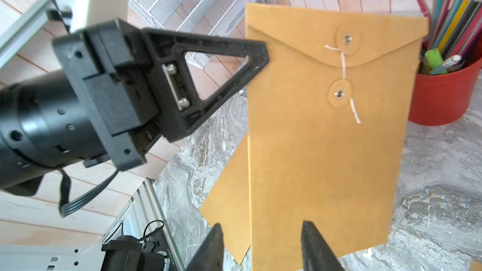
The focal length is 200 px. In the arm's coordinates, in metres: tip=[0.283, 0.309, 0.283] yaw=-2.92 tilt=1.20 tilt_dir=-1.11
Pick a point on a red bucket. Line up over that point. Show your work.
Red bucket: at (442, 92)
Where the gripper would land: (366, 270)
Error right in the picture ~ 0.157 m
Error up in the picture ~ 0.170 m
Picture right, in the arm's axes = (cos(yaw), sin(yaw)) = (cos(-2.92), sin(-2.92)) = (-0.976, -0.220)
Picture up, in the arm's axes = (-sin(yaw), cos(yaw)) = (0.220, -0.976)
Move = error right * picture right + error up * picture up = 0.157 * (-0.976, -0.220) + 0.170 * (0.220, -0.976) = (-0.116, -0.200) m
New position = tip + move = (0.283, 0.309) + (-0.116, -0.200) = (0.167, 0.109) m
Distance to move = sqrt((-0.116)**2 + (-0.200)**2) = 0.231 m
Lined up to begin with (within 0.02 m)? 0.231 >= 0.02, so no
